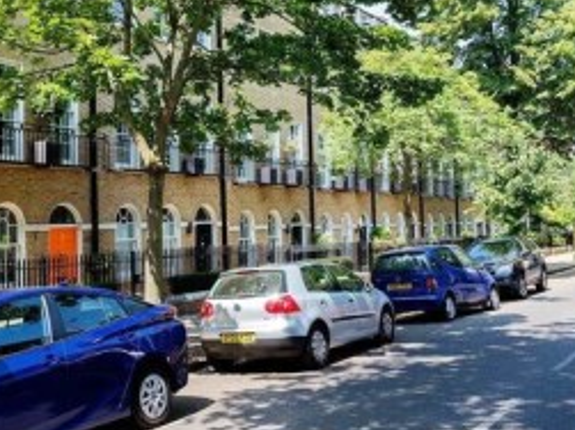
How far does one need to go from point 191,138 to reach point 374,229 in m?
19.3

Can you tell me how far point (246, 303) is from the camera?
11271 mm

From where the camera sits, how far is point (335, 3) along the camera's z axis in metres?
13.9

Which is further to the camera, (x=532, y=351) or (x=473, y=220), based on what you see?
(x=473, y=220)

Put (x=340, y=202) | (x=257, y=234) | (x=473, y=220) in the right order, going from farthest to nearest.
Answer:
(x=473, y=220) → (x=340, y=202) → (x=257, y=234)

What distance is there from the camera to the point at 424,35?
33.6 m

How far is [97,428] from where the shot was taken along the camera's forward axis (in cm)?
790

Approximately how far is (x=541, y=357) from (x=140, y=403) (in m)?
6.28

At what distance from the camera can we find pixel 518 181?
98.8 feet

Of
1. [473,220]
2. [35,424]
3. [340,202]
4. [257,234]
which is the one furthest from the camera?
[473,220]

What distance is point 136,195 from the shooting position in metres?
22.6

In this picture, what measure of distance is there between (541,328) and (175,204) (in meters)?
12.5

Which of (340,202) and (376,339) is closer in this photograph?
(376,339)

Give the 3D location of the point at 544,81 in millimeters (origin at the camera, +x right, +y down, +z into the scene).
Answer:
(10192, -5386, 33540)

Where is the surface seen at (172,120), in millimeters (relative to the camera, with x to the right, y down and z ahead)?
(-2211, -1815, 15205)

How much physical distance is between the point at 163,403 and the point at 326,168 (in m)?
25.9

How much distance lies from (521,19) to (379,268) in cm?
2067

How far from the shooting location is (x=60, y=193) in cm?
1980

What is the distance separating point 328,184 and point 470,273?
15.8 meters

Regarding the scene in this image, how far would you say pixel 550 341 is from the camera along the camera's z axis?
1329 cm

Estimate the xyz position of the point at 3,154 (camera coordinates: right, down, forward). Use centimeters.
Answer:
(-660, -141, 1806)

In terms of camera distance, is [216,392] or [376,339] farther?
[376,339]

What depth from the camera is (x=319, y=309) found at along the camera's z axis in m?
11.5
